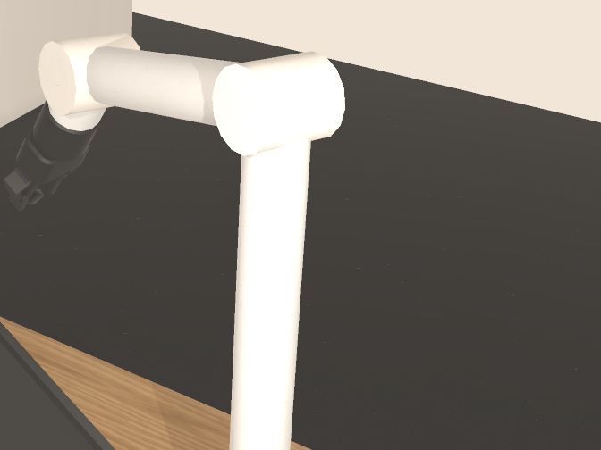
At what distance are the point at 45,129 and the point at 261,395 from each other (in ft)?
1.421

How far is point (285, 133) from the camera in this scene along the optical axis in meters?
0.988

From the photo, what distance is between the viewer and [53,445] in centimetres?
92.2

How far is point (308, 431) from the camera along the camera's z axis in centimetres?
293.4

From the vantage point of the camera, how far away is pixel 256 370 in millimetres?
1101

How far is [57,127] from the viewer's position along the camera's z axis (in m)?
1.293

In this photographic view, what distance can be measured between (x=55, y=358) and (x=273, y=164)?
0.806 m

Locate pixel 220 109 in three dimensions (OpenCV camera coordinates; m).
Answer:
(-0.073, -0.106, 1.017)

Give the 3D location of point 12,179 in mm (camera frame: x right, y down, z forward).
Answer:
(-357, -57, 1376)

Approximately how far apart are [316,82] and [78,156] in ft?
1.484

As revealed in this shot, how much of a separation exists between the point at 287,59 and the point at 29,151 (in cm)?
46.2

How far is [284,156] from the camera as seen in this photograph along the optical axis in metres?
1.010

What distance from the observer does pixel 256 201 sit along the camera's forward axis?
3.386 ft

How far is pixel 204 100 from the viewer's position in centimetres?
105.4

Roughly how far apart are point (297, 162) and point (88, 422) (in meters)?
0.308

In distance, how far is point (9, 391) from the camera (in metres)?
0.988

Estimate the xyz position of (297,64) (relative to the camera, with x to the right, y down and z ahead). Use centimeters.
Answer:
(-0.3, -14.4, 100.1)
